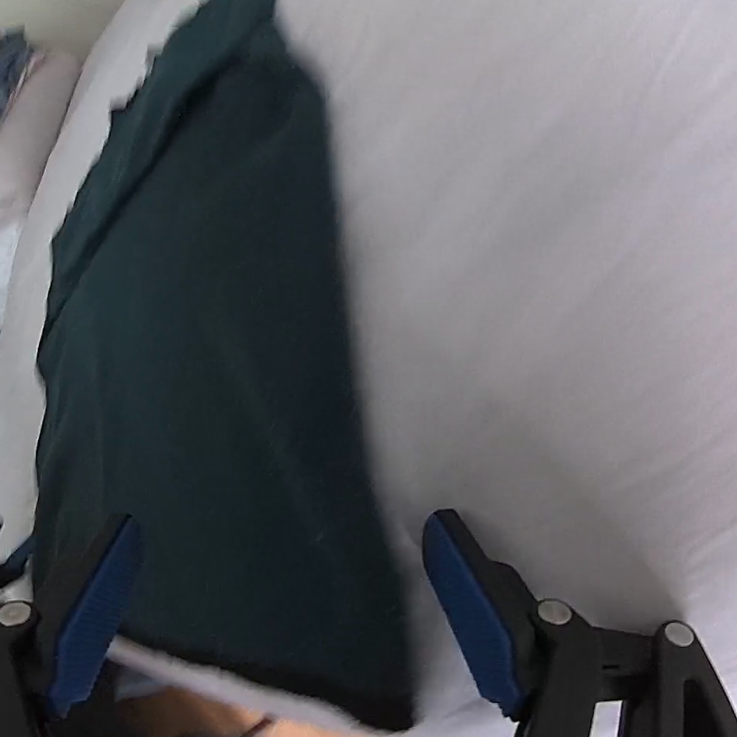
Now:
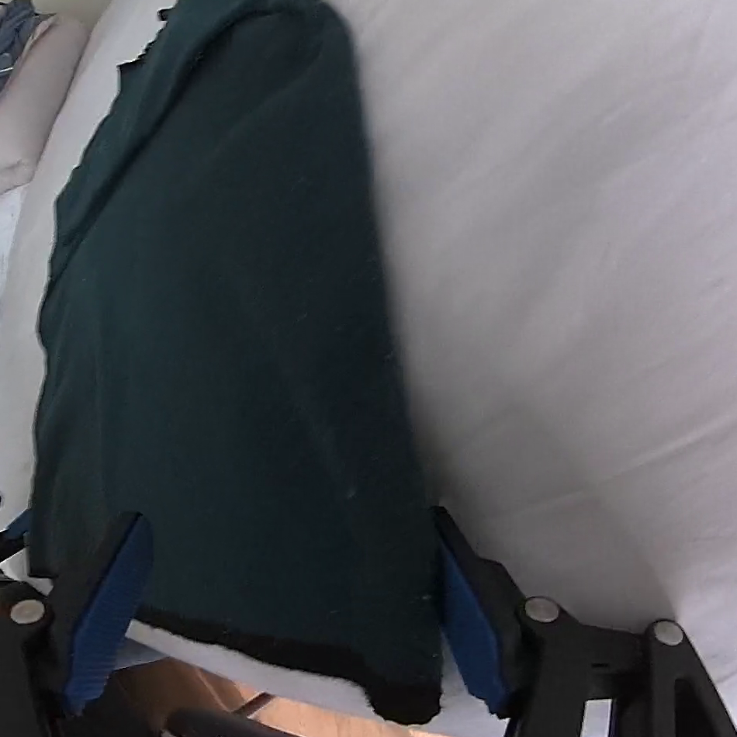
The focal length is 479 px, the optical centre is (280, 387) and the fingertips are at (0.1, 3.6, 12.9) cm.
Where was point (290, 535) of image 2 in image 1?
[270, 567]
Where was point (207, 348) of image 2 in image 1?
[194, 395]
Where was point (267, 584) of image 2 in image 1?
[251, 611]
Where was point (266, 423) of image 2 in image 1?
[248, 466]
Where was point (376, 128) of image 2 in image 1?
[346, 185]
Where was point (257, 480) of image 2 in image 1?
[241, 517]
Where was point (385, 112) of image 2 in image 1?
[356, 169]
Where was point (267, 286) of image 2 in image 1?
[247, 340]
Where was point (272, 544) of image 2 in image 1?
[255, 575]
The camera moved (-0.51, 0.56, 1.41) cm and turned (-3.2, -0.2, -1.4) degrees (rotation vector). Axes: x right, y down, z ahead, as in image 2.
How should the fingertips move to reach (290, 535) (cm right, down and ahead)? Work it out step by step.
In image 1: (270, 567)
Lens distortion: too large to triangulate
Estimated depth ~ 14.4 cm
Right of the camera ~ 0.3 cm
Down from the camera ~ 4.6 cm
Offset = (right, down, depth) - fingertips = (0.3, 4.6, 14.4) - (0.1, 3.6, 12.9) = (0.2, 1.0, 1.5) cm
Would closing now pinch that exact spot? maybe
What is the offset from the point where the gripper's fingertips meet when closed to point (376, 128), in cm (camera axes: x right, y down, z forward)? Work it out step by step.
In image 1: (346, 185)
Lens distortion: too large to triangulate
Estimated depth ~ 13.9 cm
Right of the camera ~ 3.2 cm
Down from the camera ~ -8.6 cm
Offset = (right, down, depth) - fingertips = (3.2, -8.6, 13.9) - (0.1, 3.6, 12.9) = (3.1, -12.2, 1.0) cm
Would closing now pinch that exact spot? no
